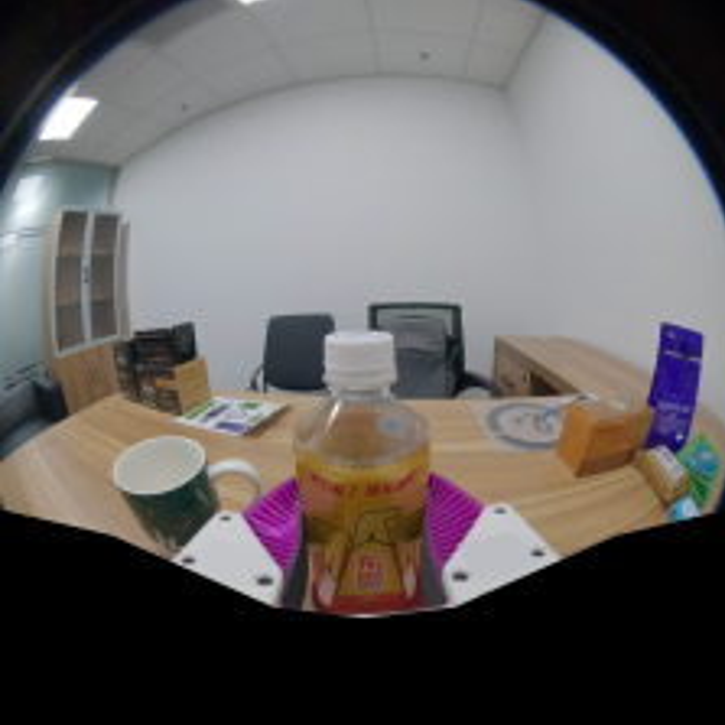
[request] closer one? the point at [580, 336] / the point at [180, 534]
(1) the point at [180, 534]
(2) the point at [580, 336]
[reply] 1
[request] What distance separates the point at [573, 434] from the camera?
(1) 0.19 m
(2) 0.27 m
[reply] 2
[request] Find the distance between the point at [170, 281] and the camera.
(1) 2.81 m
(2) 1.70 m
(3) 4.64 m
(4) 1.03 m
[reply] 2
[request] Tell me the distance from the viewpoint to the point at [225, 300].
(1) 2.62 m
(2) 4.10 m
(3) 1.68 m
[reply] 3
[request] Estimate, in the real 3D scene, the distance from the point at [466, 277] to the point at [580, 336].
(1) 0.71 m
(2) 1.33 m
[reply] 1
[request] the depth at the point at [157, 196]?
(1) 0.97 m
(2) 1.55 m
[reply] 2
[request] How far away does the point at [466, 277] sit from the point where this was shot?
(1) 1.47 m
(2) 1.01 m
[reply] 1
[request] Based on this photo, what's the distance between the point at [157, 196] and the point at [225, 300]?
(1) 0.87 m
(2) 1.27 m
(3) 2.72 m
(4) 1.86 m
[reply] 2
